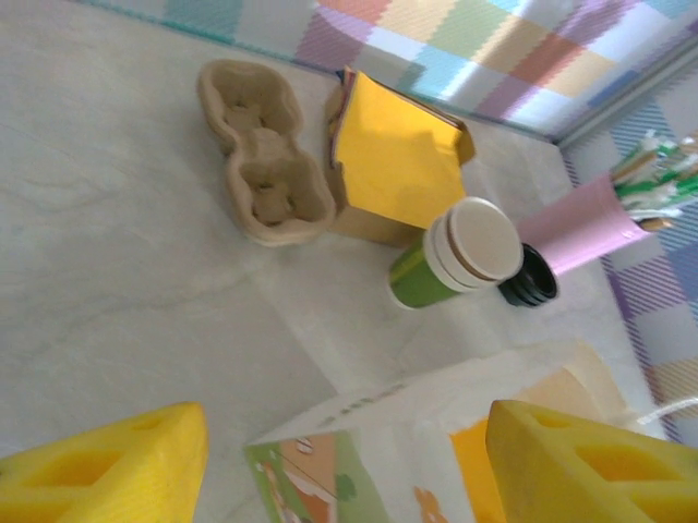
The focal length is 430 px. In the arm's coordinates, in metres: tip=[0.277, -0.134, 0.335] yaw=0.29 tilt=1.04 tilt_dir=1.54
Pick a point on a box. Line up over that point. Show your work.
Box: at (390, 195)
Going straight down, the gripper lands at: (154, 475)
Gap right in the picture ~ 0.201 m
Gap up in the picture ~ 0.305 m
Picture right, in the arm's axes = (cos(yaw), sin(yaw)) = (cos(0.29), sin(0.29)) = (0.958, 0.286)
Picture up, in the arm's axes = (-sin(yaw), cos(yaw)) = (-0.286, 0.958)
Move = gap right * picture right + gap up * picture up = 0.201 * (0.958, 0.286) + 0.305 * (-0.286, 0.958) = (0.105, 0.350) m
Target = tip + move = (0.277, -0.134) + (0.105, 0.350) = (0.382, 0.216) m
Length of the move = sqrt(0.105**2 + 0.350**2) = 0.365 m
Already lined up (within 0.02 m)? 0.365 >= 0.02, so no
